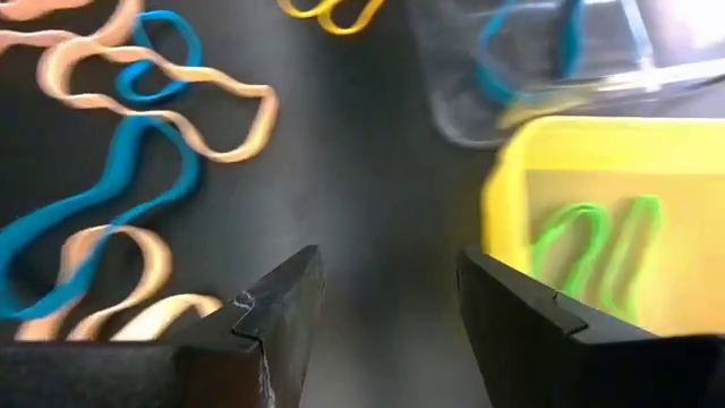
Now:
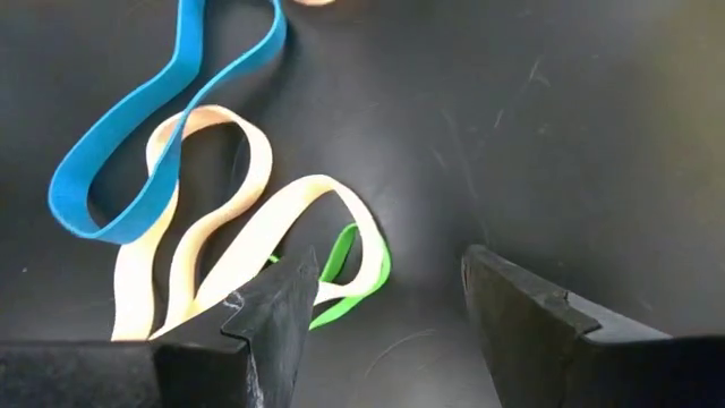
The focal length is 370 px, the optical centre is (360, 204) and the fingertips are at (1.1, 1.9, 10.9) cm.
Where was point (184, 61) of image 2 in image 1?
[110, 190]
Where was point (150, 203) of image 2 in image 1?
[66, 291]
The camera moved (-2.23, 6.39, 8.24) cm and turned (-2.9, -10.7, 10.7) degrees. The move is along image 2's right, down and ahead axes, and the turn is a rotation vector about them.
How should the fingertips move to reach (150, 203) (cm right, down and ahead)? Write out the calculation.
Match in image 1: (66, 291)
Lens distortion: small
Without the rotation = (66, 291) rotated by (2.9, 10.7, -10.7) degrees = (184, 303)
Disparity in y = 303 - 203 = 100 px
Pixels from centre = 303 - 204 = 99 px
Depth = (focal length * move down - pixels from centre * move ahead) / disparity = (370 * 6.39 - 99 * 8.24) / 100 = (2364.3 - 815.76) / 100 = 1548.54 / 100 = 15.5 cm
Right of the camera = (x - centre x) * depth / focal length = (150 - 360) * 15.5 / 370 = -8.8 cm
Down from the camera = (y - centre y) * depth / focal length = (203 - 204) * 15.5 / 370 = 0.0 cm
Offset = (right, down, depth) - fingertips = (-8.8, 0.0, 15.5) - (1.1, 1.9, 10.9) = (-9.9, -1.9, 4.6) cm
Between the fingers? no
